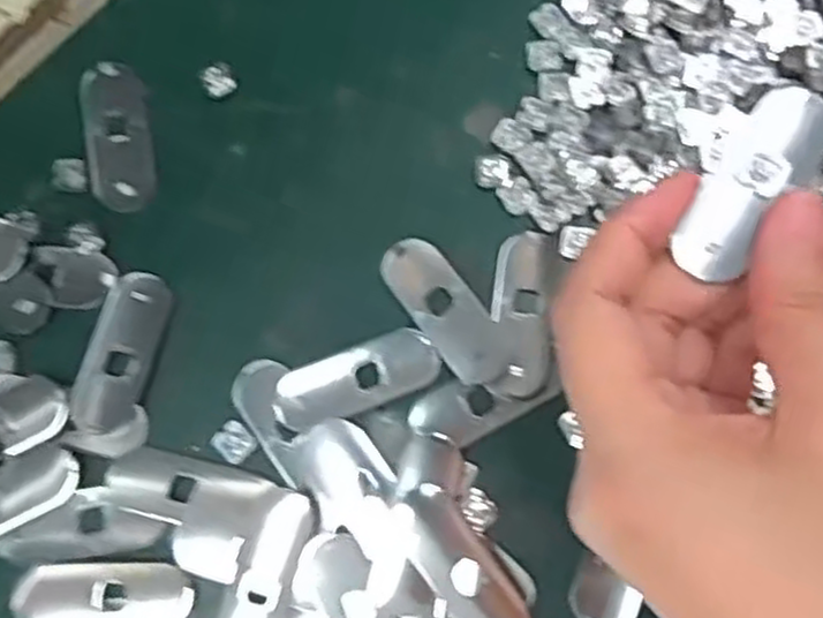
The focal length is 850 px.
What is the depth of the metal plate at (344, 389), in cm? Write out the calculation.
Opposite edges: (274, 412), (436, 349)
True size ≈ 5.2 cm
Size in the image = √((436 − 274)² + (412 − 349)²) = 174 px
Distance = focal length × true size ÷ size in the image = 850 × 5.2 ÷ 174 = 25.4 cm
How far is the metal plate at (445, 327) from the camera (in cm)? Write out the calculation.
Opposite edges: (395, 244), (499, 378)
True size ≈ 5.2 cm
Size in the image = √((499 − 395)² + (378 − 244)²) = 170 px
Distance = focal length × true size ÷ size in the image = 850 × 5.2 ÷ 170 = 26.0 cm
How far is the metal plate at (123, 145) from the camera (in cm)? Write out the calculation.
Opposite edges: (109, 60), (126, 213)
True size ≈ 4.9 cm
Size in the image = √((126 − 109)² + (213 − 60)²) = 154 px
Distance = focal length × true size ÷ size in the image = 850 × 4.9 ÷ 154 = 27.0 cm
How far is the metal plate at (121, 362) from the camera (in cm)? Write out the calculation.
Opposite edges: (150, 273), (90, 432)
True size ≈ 5.2 cm
Size in the image = √((150 − 90)² + (432 − 273)²) = 170 px
Distance = focal length × true size ÷ size in the image = 850 × 5.2 ÷ 170 = 26.0 cm
